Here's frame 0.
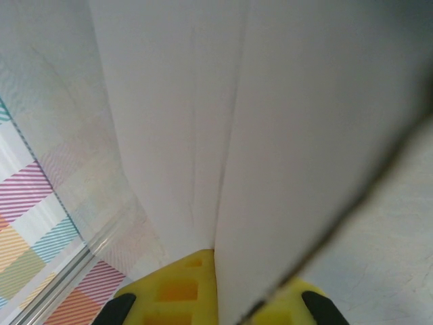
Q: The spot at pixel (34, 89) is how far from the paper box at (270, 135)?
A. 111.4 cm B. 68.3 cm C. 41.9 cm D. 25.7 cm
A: D
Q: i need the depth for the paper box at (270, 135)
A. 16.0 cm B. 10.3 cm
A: A
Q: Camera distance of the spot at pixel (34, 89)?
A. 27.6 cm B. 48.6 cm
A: A
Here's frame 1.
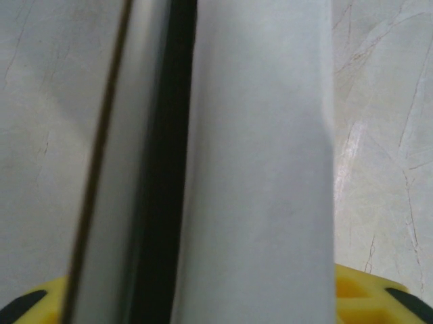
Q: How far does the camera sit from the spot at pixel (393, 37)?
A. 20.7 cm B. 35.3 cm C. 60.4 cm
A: A
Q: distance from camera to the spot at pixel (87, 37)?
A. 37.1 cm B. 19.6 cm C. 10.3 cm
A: B
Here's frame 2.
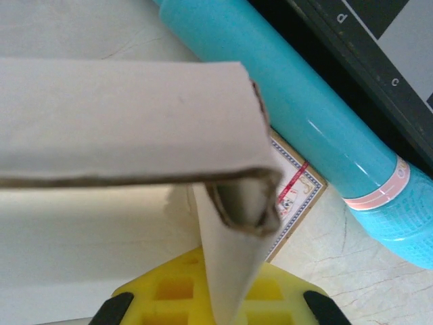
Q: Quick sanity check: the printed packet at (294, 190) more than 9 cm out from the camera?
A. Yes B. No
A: A
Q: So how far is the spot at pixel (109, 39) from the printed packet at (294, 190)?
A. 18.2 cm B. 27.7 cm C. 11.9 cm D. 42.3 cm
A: C
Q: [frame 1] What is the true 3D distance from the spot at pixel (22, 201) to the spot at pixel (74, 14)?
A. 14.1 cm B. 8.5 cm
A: A
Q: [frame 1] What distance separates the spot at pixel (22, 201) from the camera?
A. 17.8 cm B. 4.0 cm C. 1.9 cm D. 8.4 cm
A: A
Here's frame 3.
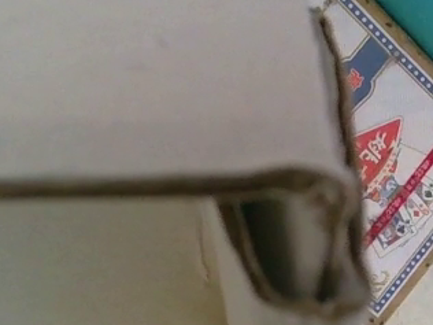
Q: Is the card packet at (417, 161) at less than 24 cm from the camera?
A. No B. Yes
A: B
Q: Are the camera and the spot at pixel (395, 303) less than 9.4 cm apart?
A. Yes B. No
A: B
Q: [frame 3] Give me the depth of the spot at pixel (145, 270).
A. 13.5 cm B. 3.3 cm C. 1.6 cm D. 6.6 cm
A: A
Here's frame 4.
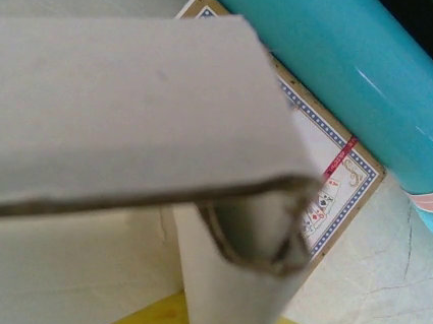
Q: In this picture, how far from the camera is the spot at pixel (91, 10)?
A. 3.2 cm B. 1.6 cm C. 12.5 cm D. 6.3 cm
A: C
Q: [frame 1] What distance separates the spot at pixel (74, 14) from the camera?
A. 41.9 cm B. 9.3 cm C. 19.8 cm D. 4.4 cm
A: C
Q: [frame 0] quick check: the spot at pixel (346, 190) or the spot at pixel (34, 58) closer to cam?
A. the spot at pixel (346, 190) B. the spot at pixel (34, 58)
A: A
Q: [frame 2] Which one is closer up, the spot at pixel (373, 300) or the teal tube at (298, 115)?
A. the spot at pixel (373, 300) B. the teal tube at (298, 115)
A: B
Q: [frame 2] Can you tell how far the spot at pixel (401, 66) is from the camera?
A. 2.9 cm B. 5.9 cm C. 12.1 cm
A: C
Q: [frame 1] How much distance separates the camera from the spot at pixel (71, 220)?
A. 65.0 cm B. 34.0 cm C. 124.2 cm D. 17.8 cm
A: D
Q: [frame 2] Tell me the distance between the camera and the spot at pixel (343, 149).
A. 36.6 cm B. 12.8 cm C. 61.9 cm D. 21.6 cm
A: B
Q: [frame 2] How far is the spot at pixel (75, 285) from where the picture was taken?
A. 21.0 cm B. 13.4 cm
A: B
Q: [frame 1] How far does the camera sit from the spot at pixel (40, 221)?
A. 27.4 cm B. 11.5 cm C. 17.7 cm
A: C
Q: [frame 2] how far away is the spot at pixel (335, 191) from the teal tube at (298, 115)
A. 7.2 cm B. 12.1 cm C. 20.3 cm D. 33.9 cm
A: A
